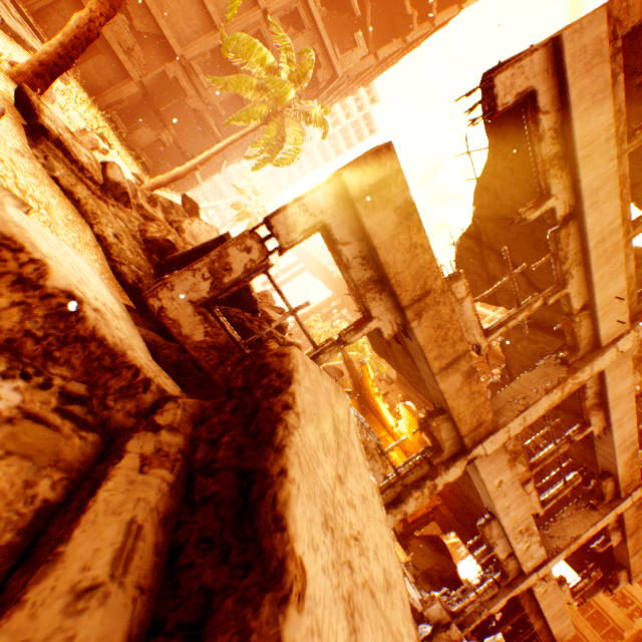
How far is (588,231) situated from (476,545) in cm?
1315

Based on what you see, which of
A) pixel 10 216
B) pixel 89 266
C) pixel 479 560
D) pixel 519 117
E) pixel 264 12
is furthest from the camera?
pixel 264 12

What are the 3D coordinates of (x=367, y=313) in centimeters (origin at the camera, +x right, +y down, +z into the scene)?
(60, -10, 415)

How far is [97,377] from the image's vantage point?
230 cm

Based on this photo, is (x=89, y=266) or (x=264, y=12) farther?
(x=264, y=12)

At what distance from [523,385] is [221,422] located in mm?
5632

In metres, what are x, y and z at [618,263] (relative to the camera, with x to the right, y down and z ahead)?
(4.73, -0.92, 5.10)

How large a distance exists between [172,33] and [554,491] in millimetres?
29008

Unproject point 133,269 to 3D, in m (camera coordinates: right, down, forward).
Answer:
(-3.43, -0.95, 5.88)

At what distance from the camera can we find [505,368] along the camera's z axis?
9055 mm

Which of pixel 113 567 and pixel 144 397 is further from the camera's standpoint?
pixel 144 397

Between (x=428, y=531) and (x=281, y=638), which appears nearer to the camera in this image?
(x=281, y=638)

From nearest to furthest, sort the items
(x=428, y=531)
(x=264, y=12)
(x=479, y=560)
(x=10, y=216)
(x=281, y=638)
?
(x=281, y=638) → (x=10, y=216) → (x=479, y=560) → (x=264, y=12) → (x=428, y=531)

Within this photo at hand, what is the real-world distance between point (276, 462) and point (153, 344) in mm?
3168

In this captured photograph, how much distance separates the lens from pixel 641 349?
20.6ft

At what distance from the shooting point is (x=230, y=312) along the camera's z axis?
4594 millimetres

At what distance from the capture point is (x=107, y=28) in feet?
62.3

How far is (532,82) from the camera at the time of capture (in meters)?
3.78

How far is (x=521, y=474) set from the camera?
641 cm

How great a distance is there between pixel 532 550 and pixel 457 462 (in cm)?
422

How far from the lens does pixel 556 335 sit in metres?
6.80

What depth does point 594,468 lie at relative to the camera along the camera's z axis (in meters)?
8.55

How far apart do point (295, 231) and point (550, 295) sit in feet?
13.9
